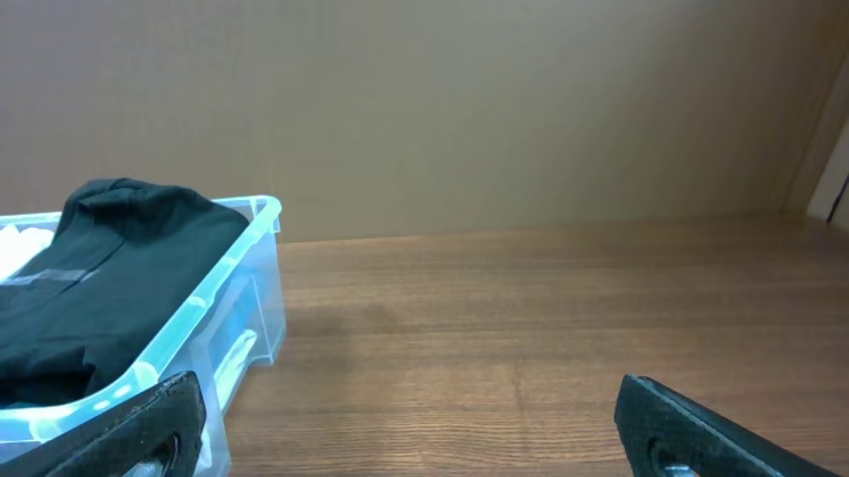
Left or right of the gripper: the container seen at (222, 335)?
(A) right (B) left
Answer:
B
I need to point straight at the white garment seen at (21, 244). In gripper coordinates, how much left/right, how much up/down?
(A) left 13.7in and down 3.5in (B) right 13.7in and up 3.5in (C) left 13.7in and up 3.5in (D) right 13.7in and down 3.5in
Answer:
A
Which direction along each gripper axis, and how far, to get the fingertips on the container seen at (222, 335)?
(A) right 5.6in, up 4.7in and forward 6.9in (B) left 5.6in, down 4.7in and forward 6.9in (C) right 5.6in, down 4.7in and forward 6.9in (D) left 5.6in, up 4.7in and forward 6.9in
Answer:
B
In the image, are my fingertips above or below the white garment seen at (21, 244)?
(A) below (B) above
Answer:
A
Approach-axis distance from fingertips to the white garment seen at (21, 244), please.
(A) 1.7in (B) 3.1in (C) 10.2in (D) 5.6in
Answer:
C
